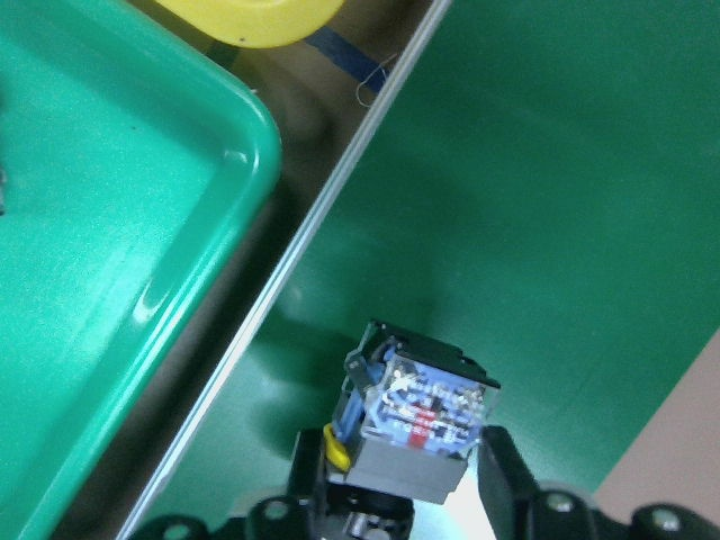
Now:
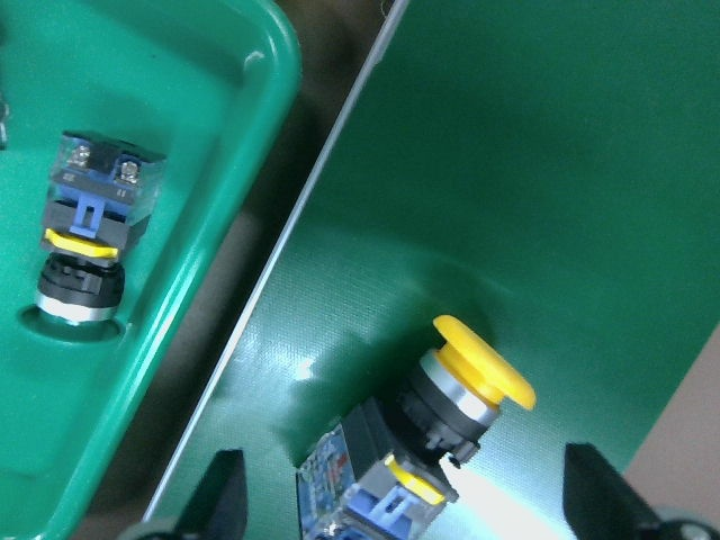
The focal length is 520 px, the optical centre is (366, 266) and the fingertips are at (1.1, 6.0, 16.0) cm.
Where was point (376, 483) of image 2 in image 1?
out of view
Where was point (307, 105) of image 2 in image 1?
[286, 184]
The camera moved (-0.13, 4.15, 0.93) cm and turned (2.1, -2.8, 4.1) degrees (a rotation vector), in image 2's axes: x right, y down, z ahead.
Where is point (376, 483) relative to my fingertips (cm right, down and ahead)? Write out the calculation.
Same point in image 1: out of view, so can't triangulate
Depth by eye ≈ 15.1 cm
Right of the camera = (x - centre x) × depth / focal length = (376 - 366) × 15.1 / 520 = 0.3 cm
Down from the camera = (y - centre y) × depth / focal length = (483 - 266) × 15.1 / 520 = 6.3 cm
From the fingertips = (right, down, depth) - fingertips = (0.3, 6.3, 15.1) - (1.1, 6.0, 16.0) = (-0.8, 0.3, -0.9) cm
Would the fingertips close on that exact spot? yes
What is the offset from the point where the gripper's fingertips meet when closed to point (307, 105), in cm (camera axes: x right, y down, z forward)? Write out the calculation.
Same point in image 1: (286, 184)
Lens distortion: small
Corrected for the turn = (286, 184) rotated by (-2.1, 2.8, -4.1) degrees = (307, 209)
Shift in y = 209 - 105 = 104 px
Pixels from centre = 209 - 266 = -57 px
Depth = (focal length × move down - pixels from centre × move ahead) / shift = (520 × 4.15 - (-57) × 0.93) / 104 = (2158 - (-53.01)) / 104 = 2211.01 / 104 = 21.3 cm
Right of the camera = (x - centre x) × depth / focal length = (307 - 366) × 21.3 / 520 = -2.4 cm
Down from the camera = (y - centre y) × depth / focal length = (105 - 266) × 21.3 / 520 = -6.6 cm
From the fingertips = (right, down, depth) - fingertips = (-2.4, -6.6, 21.3) - (1.1, 6.0, 16.0) = (-3.5, -12.6, 5.3) cm
Would the fingertips close on that exact spot? no
